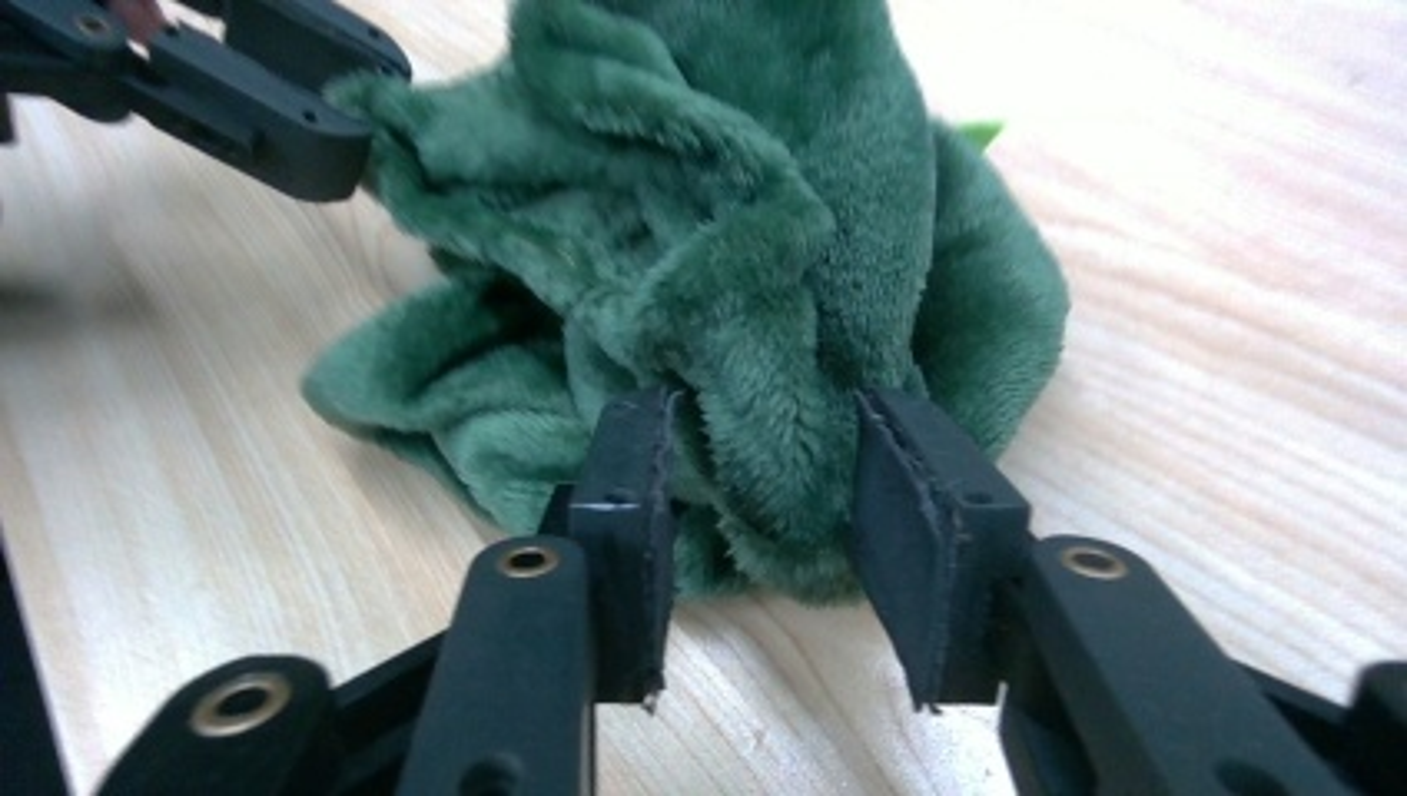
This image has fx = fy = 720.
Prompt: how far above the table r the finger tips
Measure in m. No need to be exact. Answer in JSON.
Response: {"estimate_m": 0.05}

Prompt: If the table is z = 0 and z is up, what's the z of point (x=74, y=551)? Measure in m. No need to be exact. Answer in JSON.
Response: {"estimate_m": 0.00}

